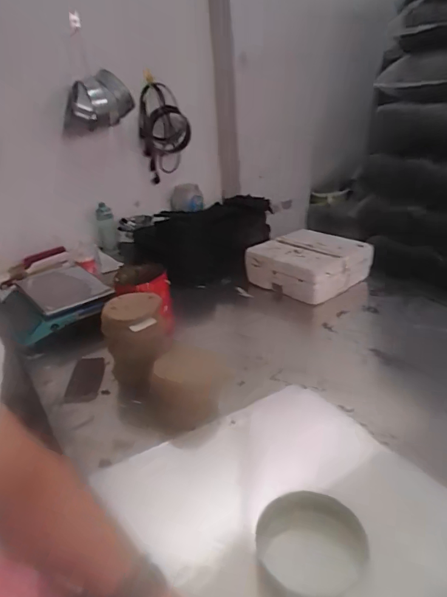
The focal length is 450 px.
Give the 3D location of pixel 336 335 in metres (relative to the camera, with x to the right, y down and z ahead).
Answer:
(0.324, 0.105, 1.276)

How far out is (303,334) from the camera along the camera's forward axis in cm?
131.2

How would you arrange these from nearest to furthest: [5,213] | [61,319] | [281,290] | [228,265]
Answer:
[61,319]
[281,290]
[228,265]
[5,213]

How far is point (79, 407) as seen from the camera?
1.058 metres

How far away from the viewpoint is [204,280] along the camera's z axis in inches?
64.04

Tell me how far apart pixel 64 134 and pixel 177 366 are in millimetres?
1250

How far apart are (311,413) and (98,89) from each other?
4.737ft

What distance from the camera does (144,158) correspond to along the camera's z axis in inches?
78.20

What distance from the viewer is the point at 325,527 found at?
2.415 ft

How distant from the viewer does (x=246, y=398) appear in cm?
107.1

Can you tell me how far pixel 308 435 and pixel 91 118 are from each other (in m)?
1.460

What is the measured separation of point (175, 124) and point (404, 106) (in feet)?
3.048

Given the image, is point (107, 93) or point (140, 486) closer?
point (140, 486)

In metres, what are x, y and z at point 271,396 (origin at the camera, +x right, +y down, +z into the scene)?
(0.114, 0.232, 1.054)

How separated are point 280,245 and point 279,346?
419 millimetres

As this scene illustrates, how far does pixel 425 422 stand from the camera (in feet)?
3.166

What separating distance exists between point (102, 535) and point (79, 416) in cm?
68.6

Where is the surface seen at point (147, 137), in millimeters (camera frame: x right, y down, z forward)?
(-324, -689, 1911)

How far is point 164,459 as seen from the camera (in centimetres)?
92.6

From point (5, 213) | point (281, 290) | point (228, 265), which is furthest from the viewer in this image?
point (5, 213)

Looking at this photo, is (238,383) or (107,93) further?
(107,93)

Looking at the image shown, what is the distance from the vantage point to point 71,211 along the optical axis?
188.3 centimetres
